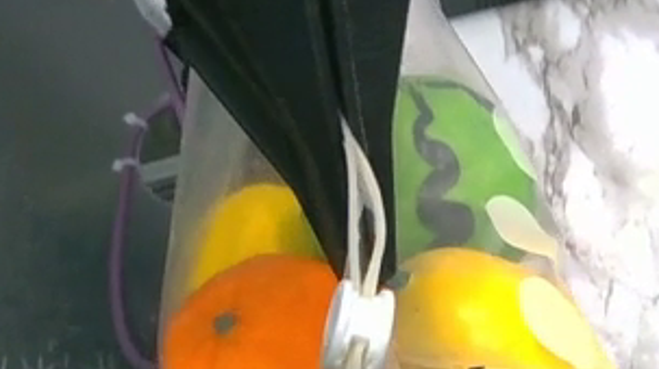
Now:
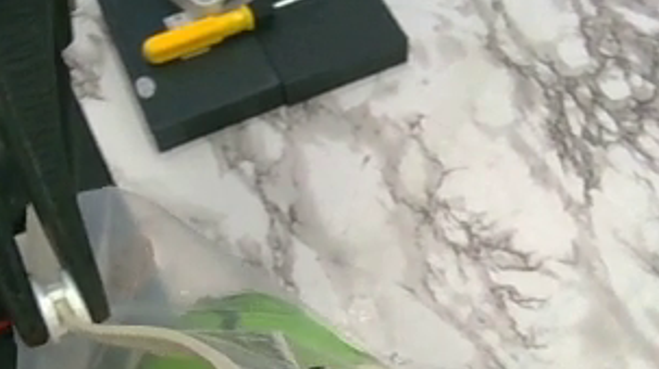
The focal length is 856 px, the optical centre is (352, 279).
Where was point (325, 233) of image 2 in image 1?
[608, 144]
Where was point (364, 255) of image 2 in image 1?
[648, 177]
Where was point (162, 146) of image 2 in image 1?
[447, 13]
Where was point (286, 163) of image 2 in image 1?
[579, 55]
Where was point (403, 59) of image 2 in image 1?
out of view
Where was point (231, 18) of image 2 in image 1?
out of view
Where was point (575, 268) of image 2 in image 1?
out of view
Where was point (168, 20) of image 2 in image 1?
out of view
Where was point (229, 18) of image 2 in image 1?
out of view
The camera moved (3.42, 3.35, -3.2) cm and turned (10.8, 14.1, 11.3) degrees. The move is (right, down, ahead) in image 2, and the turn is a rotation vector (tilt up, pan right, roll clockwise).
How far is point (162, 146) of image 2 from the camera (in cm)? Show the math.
In image 1: (447, 13)
Lens distortion: small
Without the rotation = (447, 13) rotated by (-10.8, -14.1, -11.3) degrees = (199, 188)
Parallax in y = 188 - 146 = 42 px
Pixels from centre = 188 - 279 = -91 px
Depth = (focal length · move down - pixels from centre · move ahead) / parallax = (856 · 3.35 - (-91) · (-3.2)) / 42 = (2867.6 - 291.2) / 42 = 2576.4 / 42 = 61.3 cm
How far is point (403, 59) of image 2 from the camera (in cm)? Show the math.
In image 1: out of view, so can't triangulate
Estimated depth ≈ 64.6 cm
